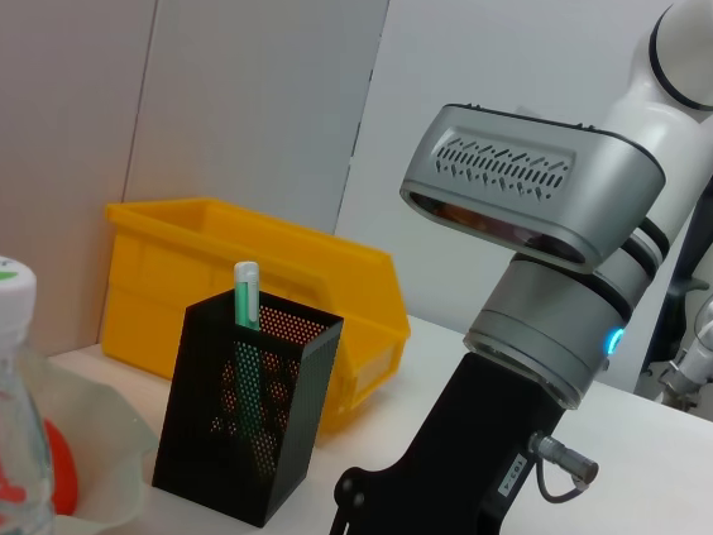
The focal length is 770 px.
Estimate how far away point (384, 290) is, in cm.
65.1
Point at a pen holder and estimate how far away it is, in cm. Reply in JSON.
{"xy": [249, 388], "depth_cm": 42.2}
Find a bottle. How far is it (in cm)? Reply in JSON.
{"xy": [14, 463], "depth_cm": 20.3}
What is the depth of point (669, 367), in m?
2.10
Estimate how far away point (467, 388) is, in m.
0.34
